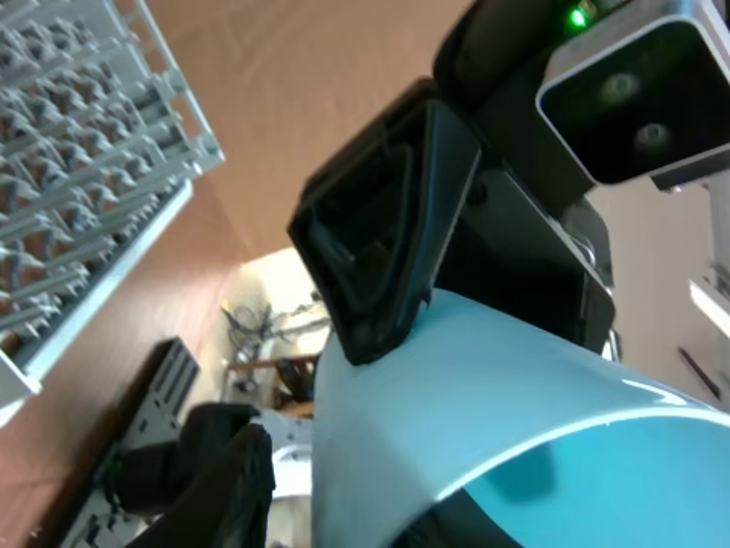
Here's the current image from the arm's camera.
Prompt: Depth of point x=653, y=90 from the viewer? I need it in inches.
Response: 5.6in.

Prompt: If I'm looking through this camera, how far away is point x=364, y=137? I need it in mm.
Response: 151mm.

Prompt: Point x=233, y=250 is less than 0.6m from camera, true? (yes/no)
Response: No.

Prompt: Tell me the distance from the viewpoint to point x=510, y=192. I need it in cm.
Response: 16.4cm.

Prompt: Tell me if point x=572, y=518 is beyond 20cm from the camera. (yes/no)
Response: No.

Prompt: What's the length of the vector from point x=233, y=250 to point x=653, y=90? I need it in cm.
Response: 82.6cm.

